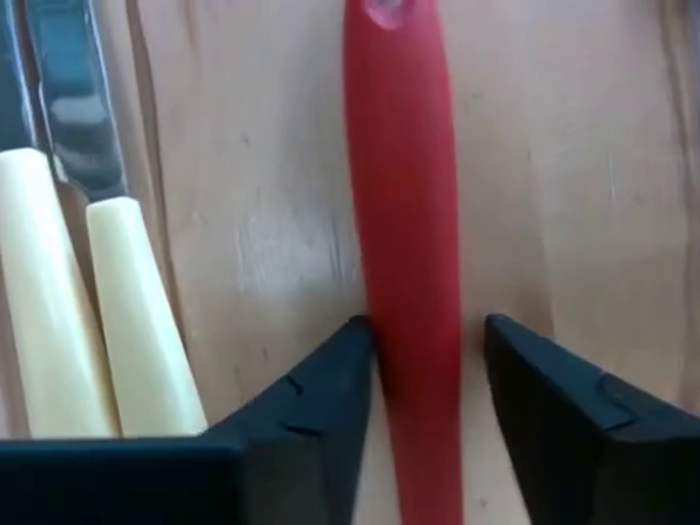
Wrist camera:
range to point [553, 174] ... 0.081 meters.
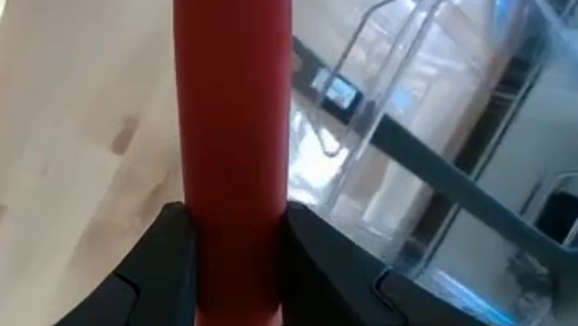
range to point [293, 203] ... 0.107 meters.
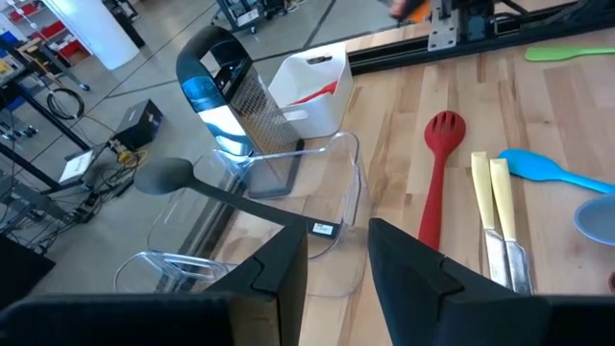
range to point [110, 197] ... 2.522 meters.
